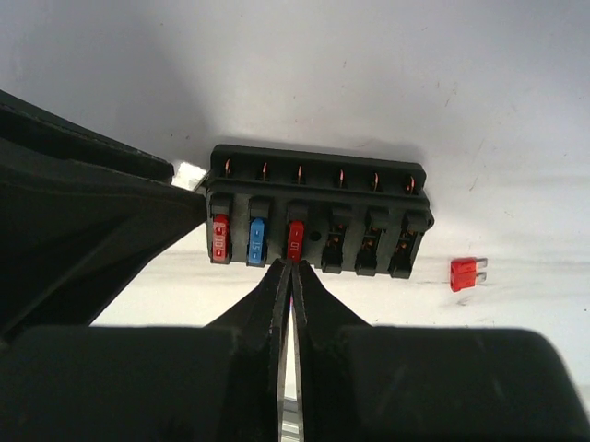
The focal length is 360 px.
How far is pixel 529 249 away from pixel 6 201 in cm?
21.1

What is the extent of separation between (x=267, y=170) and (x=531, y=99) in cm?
10.8

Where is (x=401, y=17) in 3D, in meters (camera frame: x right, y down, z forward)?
(0.036, -0.072, 0.124)

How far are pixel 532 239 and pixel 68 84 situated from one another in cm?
21.9

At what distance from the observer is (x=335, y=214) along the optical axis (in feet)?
0.443

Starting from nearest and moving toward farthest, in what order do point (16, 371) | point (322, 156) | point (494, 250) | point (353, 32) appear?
point (16, 371) → point (353, 32) → point (322, 156) → point (494, 250)

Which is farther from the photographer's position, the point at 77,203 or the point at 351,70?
the point at 351,70

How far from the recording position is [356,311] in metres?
0.210

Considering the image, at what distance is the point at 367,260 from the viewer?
0.488ft

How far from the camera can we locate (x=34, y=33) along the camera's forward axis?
12.6 cm

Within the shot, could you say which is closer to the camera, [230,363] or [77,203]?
[230,363]

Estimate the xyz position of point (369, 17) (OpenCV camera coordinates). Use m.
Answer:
(0.025, -0.071, 0.124)

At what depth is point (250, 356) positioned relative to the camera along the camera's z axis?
0.043 meters

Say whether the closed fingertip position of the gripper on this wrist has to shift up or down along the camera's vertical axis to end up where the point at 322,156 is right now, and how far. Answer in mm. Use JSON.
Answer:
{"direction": "up", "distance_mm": 45}

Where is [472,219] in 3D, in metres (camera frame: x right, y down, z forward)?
(0.084, -0.002, 0.173)

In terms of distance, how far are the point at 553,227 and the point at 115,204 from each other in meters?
0.193

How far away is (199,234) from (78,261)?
0.078 m

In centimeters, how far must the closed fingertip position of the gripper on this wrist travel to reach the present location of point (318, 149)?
5.1

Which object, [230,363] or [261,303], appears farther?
[261,303]

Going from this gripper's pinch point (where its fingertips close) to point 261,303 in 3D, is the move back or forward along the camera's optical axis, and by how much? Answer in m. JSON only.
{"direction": "back", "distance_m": 0.055}

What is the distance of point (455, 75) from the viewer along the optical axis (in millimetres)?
135

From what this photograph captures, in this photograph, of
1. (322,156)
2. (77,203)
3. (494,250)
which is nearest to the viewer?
(77,203)

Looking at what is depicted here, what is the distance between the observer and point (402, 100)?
141 millimetres

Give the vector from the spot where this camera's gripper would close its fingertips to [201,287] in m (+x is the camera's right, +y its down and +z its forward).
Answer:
(-0.047, 0.017, 0.048)

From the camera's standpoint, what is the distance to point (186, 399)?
3.0cm

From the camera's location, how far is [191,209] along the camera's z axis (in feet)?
0.429

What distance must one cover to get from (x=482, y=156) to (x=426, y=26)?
0.060 metres
